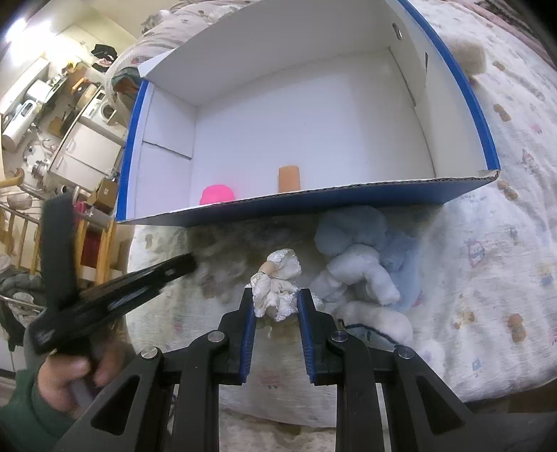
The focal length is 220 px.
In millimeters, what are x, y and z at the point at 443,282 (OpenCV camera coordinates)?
(141, 46, 143)

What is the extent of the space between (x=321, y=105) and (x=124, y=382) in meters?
0.29

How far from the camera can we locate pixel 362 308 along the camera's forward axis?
147 mm

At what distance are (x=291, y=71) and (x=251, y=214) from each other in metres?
0.22

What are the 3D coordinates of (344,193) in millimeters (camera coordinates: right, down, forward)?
(37, -18, 117)

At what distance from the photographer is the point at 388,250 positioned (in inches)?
5.90

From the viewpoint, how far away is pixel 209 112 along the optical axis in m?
0.32

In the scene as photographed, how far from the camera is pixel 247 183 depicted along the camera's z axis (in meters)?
0.27

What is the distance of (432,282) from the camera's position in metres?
0.15

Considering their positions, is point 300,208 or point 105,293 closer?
point 105,293

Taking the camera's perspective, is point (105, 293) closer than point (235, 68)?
Yes

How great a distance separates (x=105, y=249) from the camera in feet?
3.76

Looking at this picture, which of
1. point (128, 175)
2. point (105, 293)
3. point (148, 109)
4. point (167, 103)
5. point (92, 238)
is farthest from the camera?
point (92, 238)

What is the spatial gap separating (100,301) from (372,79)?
0.33 m

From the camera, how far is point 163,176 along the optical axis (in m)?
0.27

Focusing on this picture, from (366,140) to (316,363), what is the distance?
214mm

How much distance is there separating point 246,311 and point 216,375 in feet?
0.12

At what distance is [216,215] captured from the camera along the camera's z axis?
0.19m

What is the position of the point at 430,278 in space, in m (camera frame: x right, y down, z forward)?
(0.130, 0.042, 0.151)

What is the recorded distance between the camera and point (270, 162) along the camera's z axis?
10.05 inches

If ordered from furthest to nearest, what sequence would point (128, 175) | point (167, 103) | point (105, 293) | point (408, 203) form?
point (167, 103) → point (128, 175) → point (408, 203) → point (105, 293)

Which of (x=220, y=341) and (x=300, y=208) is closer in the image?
(x=220, y=341)

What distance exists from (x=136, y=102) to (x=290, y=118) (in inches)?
8.59
